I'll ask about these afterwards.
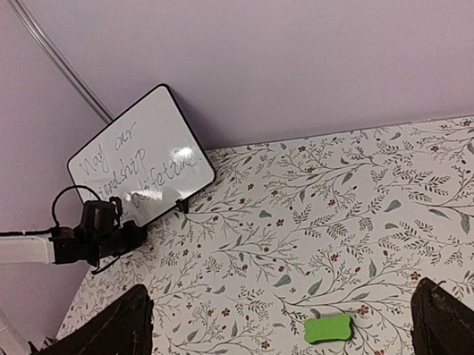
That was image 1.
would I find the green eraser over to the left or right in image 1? Right
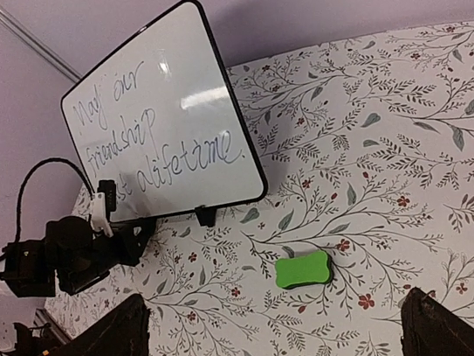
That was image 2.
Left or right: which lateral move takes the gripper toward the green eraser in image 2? Right
